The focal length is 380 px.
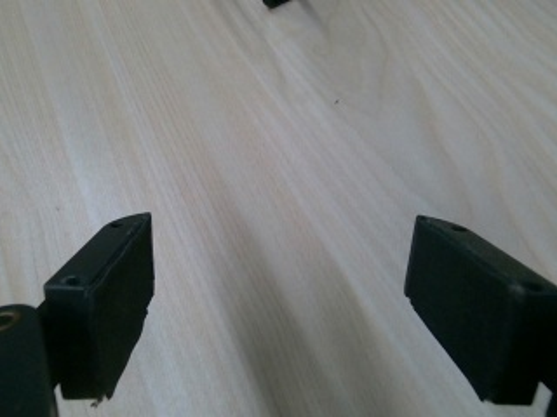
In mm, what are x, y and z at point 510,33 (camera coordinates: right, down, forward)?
(102, -77, 177)

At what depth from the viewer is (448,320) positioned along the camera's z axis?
3.43 inches

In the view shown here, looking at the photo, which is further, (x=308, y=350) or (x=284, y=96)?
(x=284, y=96)

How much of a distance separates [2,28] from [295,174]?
0.181 metres

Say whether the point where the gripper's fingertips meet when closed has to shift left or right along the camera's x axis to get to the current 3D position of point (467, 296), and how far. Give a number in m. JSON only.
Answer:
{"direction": "right", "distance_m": 0.040}

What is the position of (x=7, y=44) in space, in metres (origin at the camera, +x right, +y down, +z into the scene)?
(-0.144, -0.088, 0.187)

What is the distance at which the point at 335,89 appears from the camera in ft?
0.556

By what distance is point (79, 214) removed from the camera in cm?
15.4

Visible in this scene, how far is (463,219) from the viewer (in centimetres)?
15.0

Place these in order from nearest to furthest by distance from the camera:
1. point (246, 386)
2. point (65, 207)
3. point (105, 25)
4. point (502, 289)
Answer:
point (502, 289)
point (246, 386)
point (65, 207)
point (105, 25)

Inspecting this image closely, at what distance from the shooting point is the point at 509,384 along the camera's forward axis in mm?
74

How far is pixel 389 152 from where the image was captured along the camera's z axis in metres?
0.159

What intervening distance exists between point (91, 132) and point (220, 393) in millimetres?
126

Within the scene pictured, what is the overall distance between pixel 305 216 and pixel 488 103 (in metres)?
0.091

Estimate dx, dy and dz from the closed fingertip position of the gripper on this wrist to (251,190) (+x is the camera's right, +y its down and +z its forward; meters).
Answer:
(-0.009, -0.016, 0.043)

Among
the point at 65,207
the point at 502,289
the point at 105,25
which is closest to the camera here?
the point at 502,289

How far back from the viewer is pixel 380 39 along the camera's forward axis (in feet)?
0.585

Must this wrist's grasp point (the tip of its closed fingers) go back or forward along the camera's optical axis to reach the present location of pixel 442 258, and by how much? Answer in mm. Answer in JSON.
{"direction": "back", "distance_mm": 24}

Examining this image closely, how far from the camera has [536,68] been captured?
0.561 ft

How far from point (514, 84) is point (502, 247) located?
0.073 metres

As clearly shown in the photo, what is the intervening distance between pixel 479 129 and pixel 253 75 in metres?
0.098

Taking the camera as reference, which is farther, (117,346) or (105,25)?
(105,25)

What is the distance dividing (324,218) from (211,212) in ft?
0.149

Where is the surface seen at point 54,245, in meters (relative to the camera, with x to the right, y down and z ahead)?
(-0.094, 0.016, 0.149)

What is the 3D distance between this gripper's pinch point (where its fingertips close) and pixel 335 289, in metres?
0.042

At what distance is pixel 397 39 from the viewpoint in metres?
0.178

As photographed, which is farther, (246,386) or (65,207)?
(65,207)
